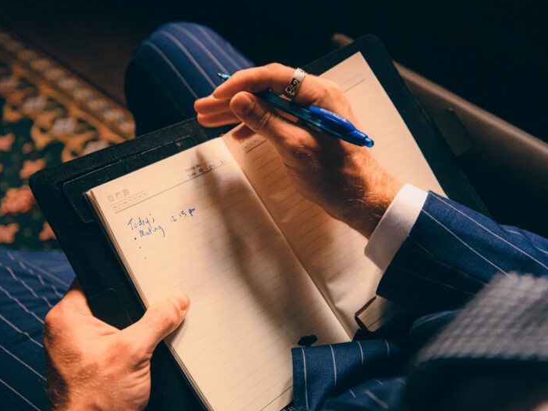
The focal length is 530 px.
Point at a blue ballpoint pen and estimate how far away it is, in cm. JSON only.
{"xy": [317, 119], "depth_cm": 41.4}
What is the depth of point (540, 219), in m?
0.52
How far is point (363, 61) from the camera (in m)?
0.50
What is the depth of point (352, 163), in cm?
42.5
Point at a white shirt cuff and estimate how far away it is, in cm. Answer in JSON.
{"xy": [395, 225], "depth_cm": 41.3}
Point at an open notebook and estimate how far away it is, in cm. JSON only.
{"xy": [251, 252], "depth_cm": 41.3}
